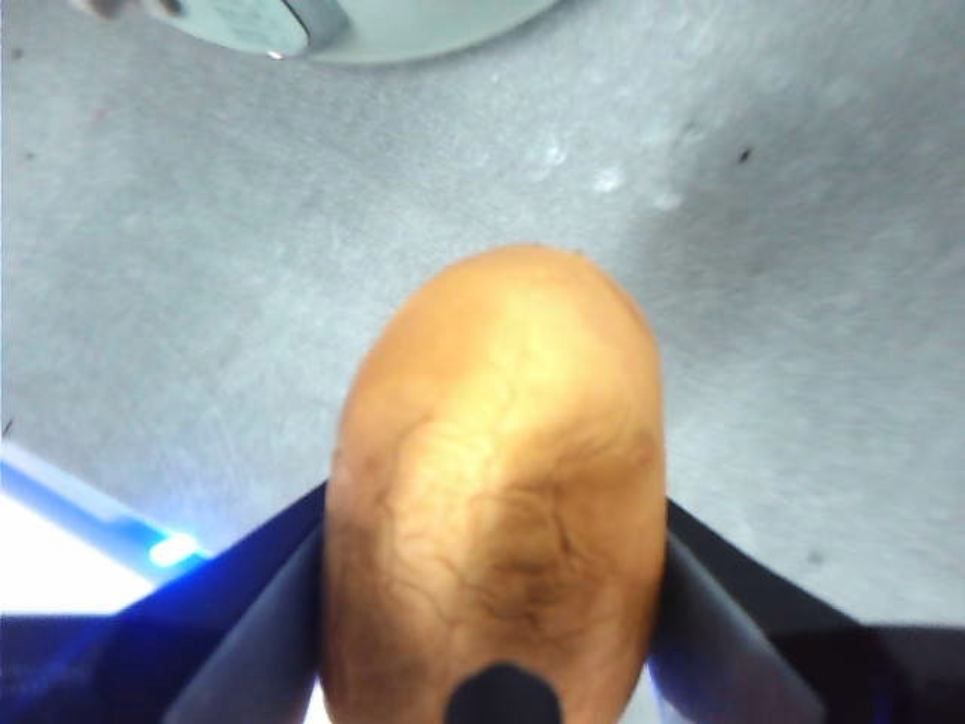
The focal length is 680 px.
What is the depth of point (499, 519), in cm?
8.7
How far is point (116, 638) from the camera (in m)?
0.068
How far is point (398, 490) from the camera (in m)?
0.089
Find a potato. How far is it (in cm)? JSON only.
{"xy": [498, 483], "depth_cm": 8.7}
